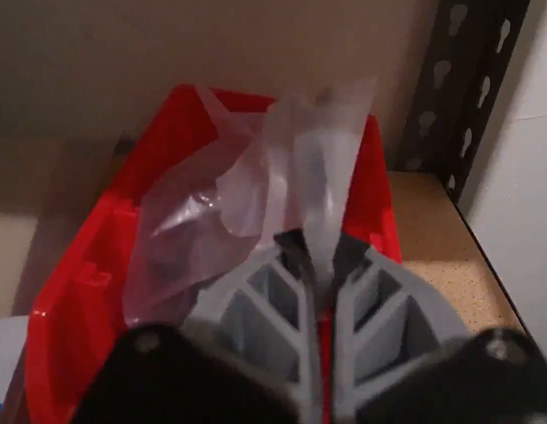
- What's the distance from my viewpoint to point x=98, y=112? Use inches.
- 12.7 in.
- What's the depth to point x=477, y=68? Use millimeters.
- 284 mm.
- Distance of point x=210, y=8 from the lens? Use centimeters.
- 28.0 cm.
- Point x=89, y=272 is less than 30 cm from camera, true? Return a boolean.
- True
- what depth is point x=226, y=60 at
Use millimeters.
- 302 mm.
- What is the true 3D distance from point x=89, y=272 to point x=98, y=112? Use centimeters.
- 20.2 cm.
